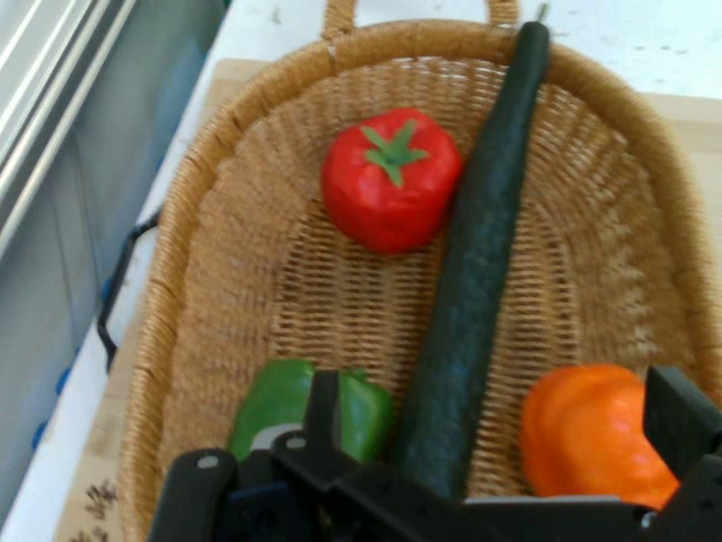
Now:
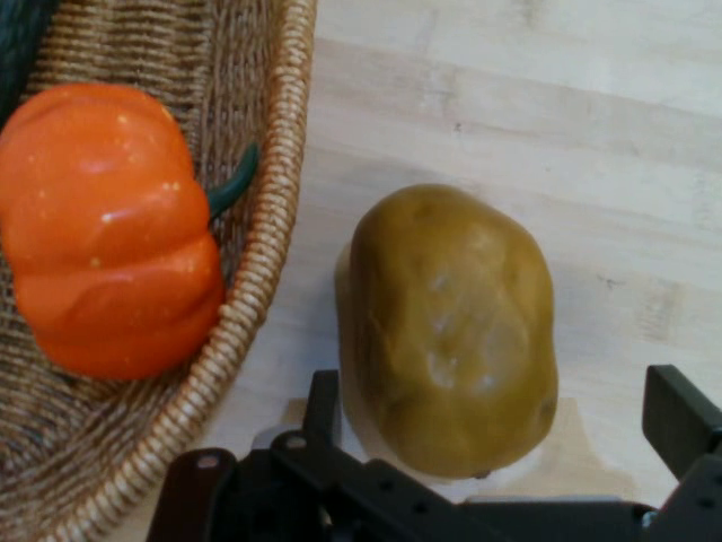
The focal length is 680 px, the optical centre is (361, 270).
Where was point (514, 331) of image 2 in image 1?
out of view
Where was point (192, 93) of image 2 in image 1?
[573, 336]
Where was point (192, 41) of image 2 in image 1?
[563, 298]
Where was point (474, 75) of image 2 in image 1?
out of view
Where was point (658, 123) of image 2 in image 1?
out of view
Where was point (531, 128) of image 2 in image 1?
out of view
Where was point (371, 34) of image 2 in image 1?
hidden
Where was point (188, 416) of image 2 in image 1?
out of view
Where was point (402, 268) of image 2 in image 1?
out of view
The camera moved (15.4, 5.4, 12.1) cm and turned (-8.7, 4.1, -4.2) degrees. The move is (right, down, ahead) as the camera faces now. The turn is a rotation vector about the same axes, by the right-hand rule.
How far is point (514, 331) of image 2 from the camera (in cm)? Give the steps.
In image 1: out of view, so can't triangulate
Depth by eye ≈ 19.5 cm
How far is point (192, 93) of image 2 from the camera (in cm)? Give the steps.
In image 1: (573, 336)
Lens distortion: small
With the camera's turn undone = (573, 336) rotated by (8.7, -4.1, 4.2) degrees = (518, 246)
Parallax in x = 518 − 192 = 326 px
Pixels from centre = 518 − 361 = 157 px
Depth = (focal length × move right − pixels from centre × move ahead) / parallax = (680 × 15.4 − 157 × 12.1) / 326 = (10472 − 1899.7) / 326 = 8572.3 / 326 = 26.3 cm
